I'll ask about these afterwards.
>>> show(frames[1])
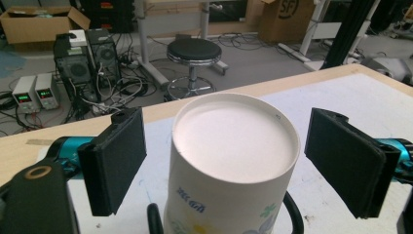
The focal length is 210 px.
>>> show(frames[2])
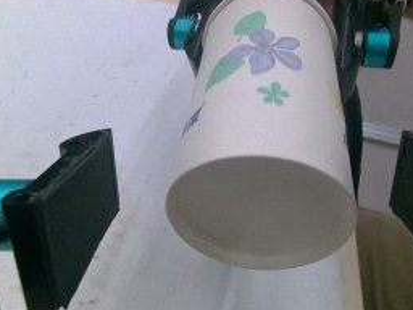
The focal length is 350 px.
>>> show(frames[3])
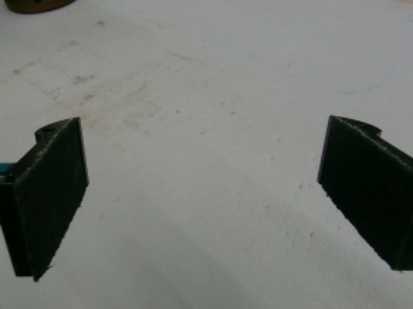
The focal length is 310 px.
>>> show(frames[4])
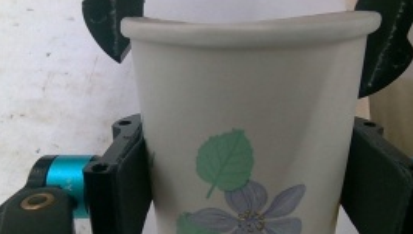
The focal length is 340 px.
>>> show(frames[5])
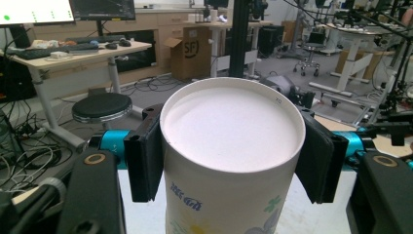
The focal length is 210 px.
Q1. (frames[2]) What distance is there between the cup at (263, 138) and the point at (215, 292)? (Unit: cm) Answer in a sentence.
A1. The 3D distance between the cup at (263, 138) and the point at (215, 292) comes to 14.6 cm.

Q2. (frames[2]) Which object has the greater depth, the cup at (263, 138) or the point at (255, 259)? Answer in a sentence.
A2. Between the cup at (263, 138) and the point at (255, 259), the one lying at greater depth is the point at (255, 259).

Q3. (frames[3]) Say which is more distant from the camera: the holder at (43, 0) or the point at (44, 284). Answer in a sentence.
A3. Between the holder at (43, 0) and the point at (44, 284), the greater distance from the camera belongs to the holder at (43, 0).

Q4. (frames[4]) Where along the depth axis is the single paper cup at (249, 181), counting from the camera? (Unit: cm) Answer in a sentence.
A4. The distance between the lens and the single paper cup at (249, 181) is 6.3 cm.

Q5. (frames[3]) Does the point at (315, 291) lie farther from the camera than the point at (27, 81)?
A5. no

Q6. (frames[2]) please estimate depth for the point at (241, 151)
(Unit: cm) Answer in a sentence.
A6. The depth of the point at (241, 151) is 9.1 cm.

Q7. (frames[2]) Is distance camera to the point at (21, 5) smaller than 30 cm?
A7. no

